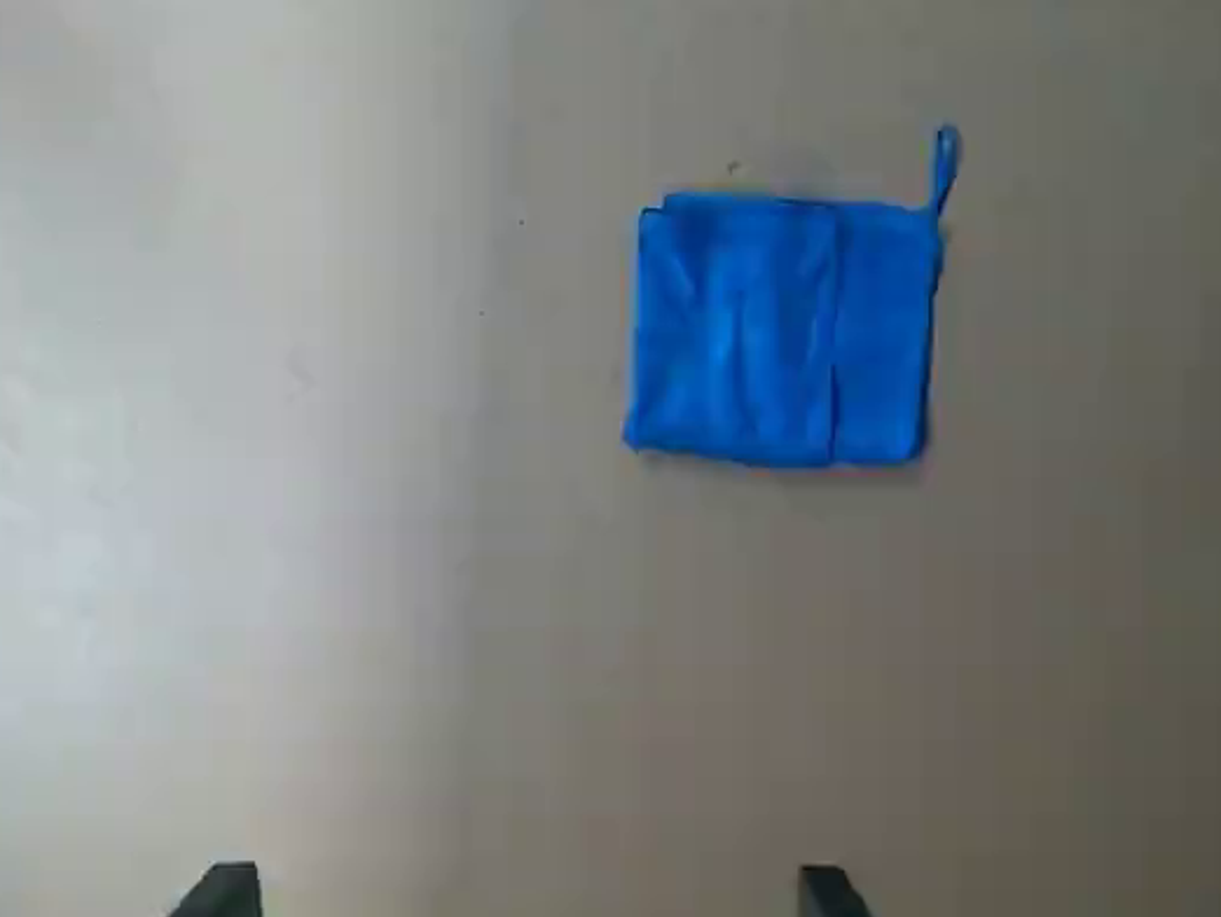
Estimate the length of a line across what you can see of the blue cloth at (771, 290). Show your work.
Physical span ≈ 16.8 cm
Opposite edges: (638, 281), (931, 301)
Span in pixels = sqrt((931 - 638)^2 + (301 - 281)^2) = 294 px
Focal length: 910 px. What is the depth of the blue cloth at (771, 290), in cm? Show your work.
Distance from the camera = focal length * physical span / span in pixels = 910 * 16.8 / 294 = 52.0 cm
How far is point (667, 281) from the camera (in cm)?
51.1
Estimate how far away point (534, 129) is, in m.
0.505
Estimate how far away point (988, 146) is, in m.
0.499
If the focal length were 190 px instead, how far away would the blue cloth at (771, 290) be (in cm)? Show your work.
Distance from the camera = focal length * physical span / span in pixels = 190 * 16.8 / 294 = 10.9 cm
